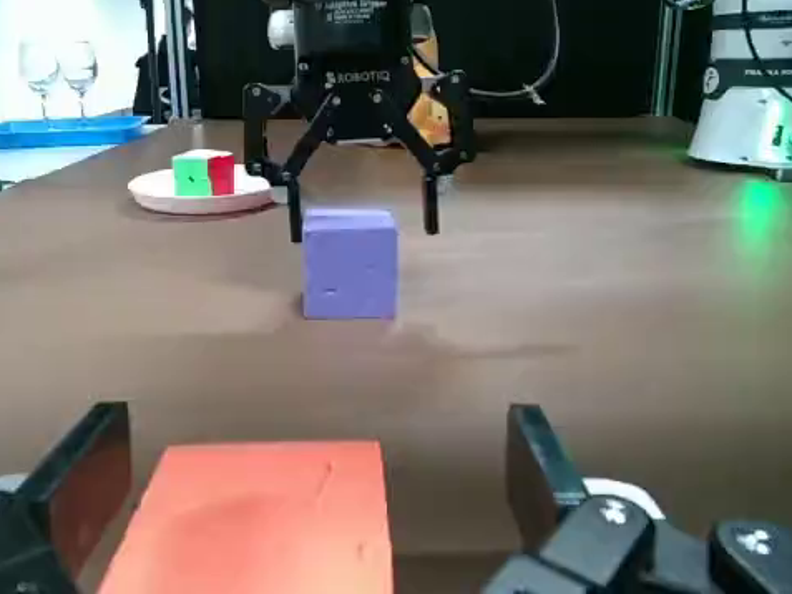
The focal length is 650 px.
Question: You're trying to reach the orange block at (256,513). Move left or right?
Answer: I'd say left.

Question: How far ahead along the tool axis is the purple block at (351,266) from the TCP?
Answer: That'd be 25.3 cm.

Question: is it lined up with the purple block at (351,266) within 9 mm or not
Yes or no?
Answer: No.

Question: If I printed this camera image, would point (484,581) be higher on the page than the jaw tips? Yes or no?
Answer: No.

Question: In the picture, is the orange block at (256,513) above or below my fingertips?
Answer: In the picture, the orange block at (256,513) is below the fingertips.

